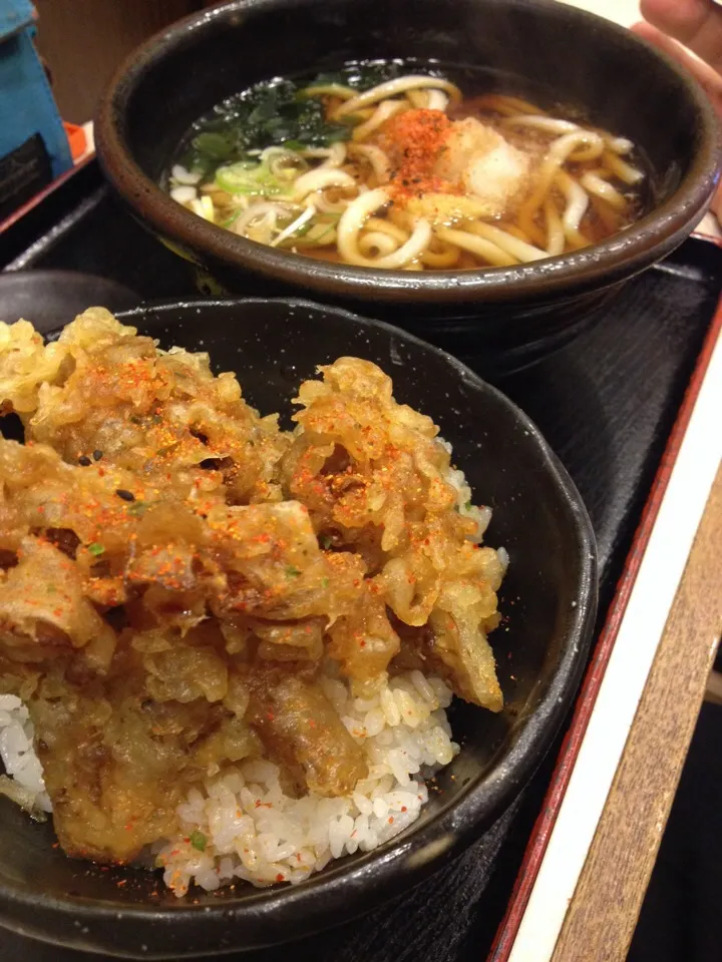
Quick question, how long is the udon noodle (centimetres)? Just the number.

14.9

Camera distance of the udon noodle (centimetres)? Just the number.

33.8

